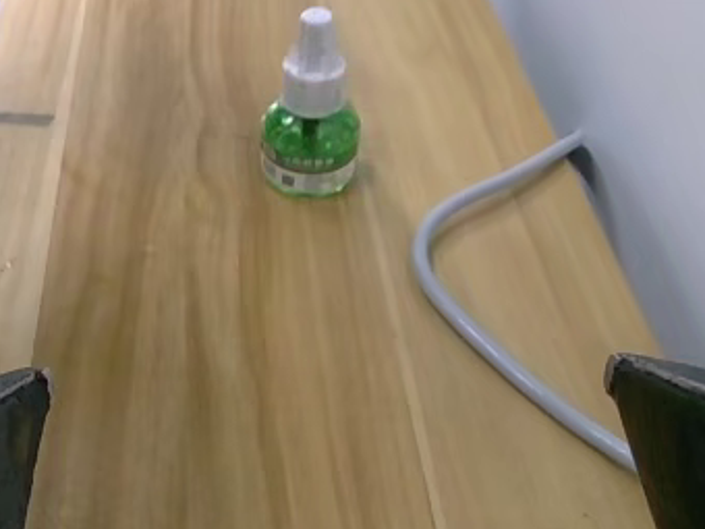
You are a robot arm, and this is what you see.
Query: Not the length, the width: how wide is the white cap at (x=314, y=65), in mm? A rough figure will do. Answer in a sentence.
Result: The width of the white cap at (x=314, y=65) is 26 millimetres.
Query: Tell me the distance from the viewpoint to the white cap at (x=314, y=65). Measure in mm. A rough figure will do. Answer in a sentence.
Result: The white cap at (x=314, y=65) has a depth from the camera of 347 millimetres.
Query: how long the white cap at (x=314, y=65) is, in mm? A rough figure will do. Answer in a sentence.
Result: In the real world, the longest dimension of the white cap at (x=314, y=65) is about 45 millimetres.
